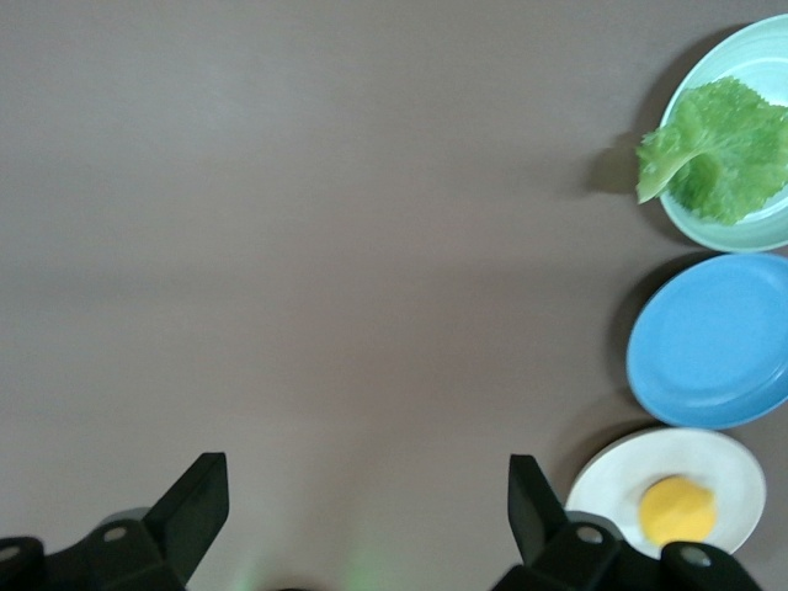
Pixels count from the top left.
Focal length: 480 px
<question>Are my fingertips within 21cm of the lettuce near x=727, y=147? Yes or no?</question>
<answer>No</answer>
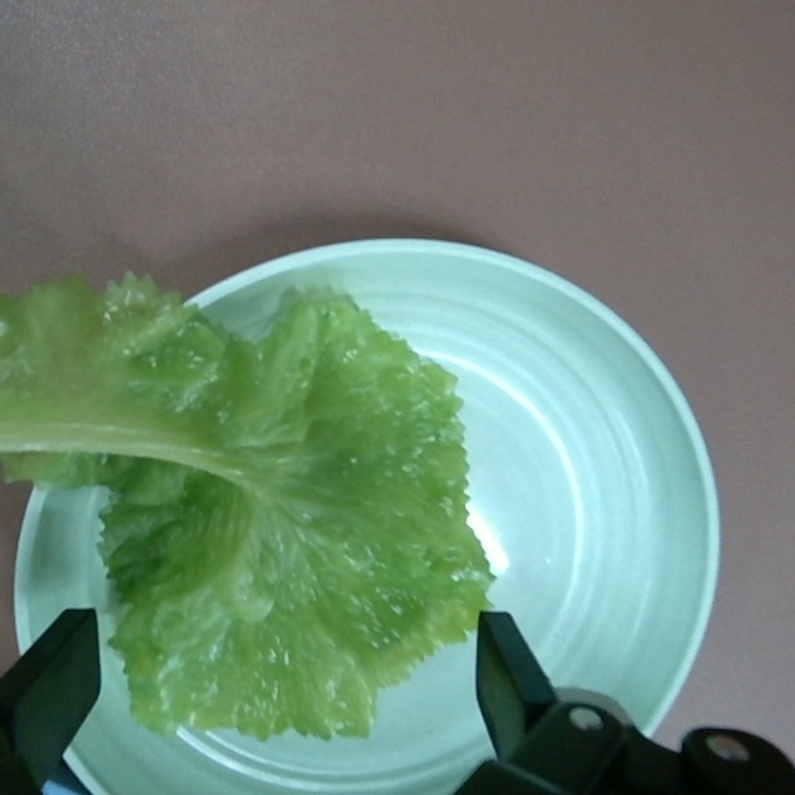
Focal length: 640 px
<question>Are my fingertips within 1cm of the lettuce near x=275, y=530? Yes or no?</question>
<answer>No</answer>
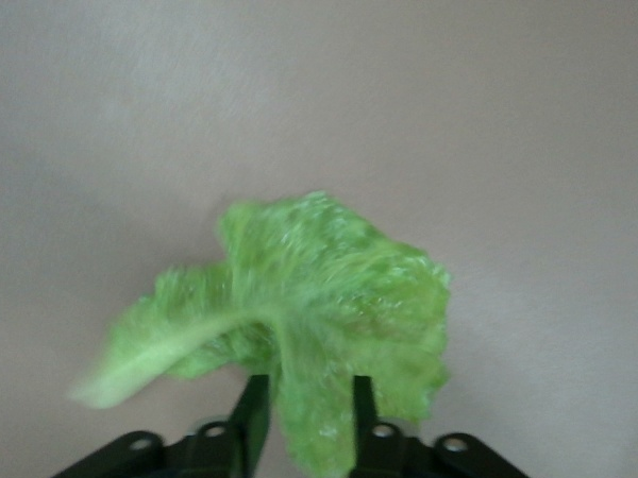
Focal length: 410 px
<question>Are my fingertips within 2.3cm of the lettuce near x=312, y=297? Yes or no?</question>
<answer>No</answer>
